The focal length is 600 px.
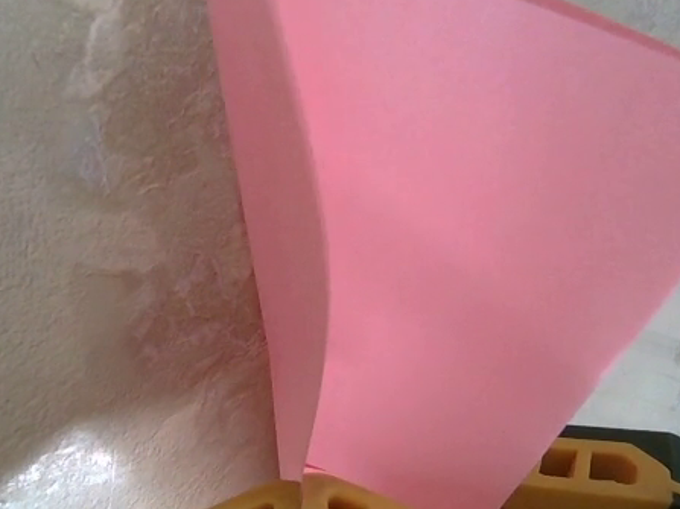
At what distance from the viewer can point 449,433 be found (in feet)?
0.426

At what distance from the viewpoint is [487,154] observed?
112mm

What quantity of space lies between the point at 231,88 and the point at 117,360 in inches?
1.97

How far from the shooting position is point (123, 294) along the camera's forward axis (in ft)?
0.311

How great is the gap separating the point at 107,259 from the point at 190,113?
0.027m

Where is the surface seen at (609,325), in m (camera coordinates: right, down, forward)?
(0.053, 0.014, 0.122)

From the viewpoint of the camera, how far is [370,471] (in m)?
0.131

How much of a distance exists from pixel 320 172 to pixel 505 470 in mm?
79

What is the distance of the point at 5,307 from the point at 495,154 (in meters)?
0.086

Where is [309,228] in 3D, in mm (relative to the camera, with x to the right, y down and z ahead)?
(-6, -5, 113)

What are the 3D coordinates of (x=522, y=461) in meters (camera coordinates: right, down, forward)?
(0.040, 0.046, 0.133)

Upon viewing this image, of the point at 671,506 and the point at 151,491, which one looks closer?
the point at 151,491

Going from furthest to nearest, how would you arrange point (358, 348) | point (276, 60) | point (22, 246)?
point (358, 348), point (276, 60), point (22, 246)

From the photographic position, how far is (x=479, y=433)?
5.13 inches

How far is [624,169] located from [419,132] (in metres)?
0.037

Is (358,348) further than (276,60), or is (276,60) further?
(358,348)

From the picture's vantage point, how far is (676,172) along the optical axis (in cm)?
11.0

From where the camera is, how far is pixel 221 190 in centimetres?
10.5

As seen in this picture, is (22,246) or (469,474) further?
(469,474)

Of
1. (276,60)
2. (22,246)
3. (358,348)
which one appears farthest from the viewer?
(358,348)

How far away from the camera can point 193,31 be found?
0.094 metres

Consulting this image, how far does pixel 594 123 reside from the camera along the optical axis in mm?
109
